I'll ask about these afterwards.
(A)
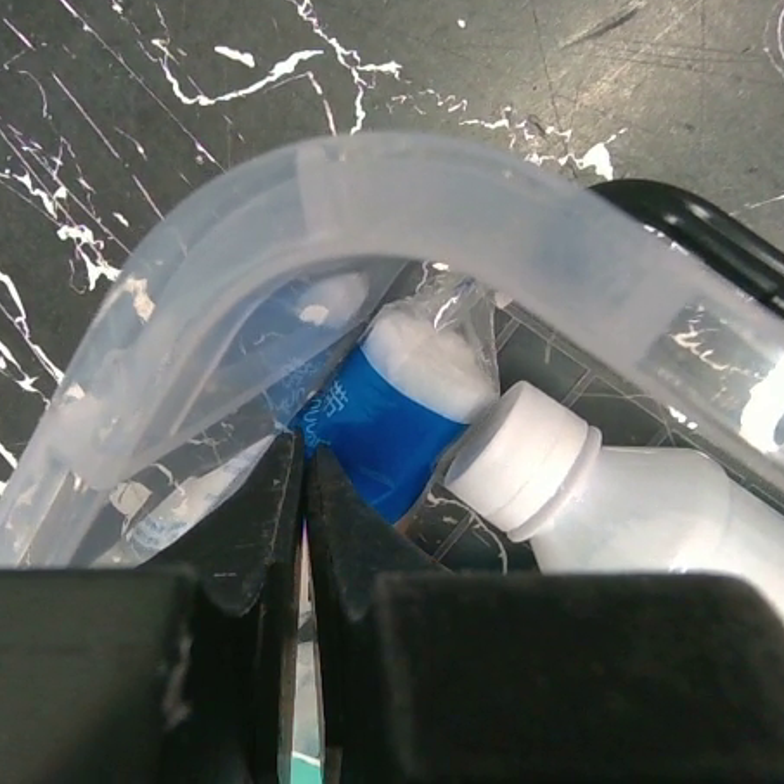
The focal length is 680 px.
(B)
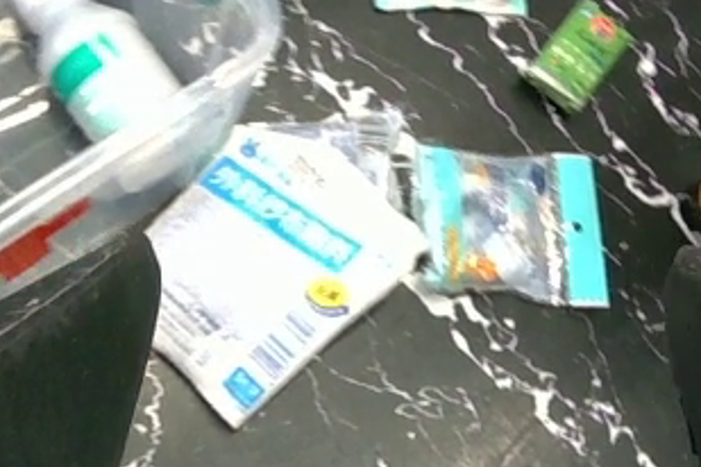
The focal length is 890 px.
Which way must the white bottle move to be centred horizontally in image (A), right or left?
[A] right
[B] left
B
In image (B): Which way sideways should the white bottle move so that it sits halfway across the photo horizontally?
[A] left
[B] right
B
